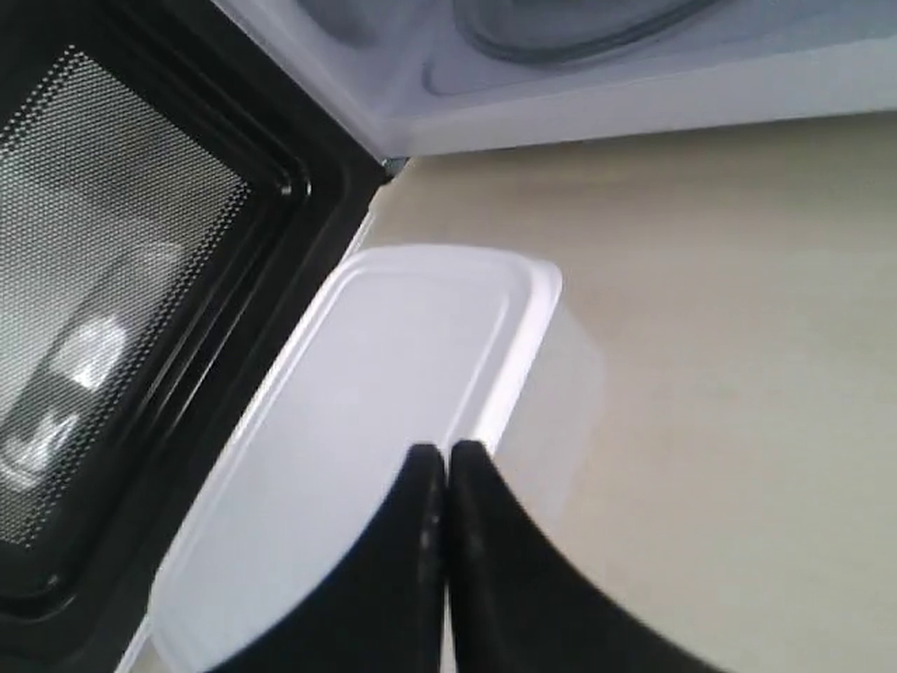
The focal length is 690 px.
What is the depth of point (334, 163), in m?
0.402
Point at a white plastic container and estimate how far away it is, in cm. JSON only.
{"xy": [435, 344], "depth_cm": 26.1}
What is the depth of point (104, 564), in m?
0.336
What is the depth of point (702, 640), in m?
0.207
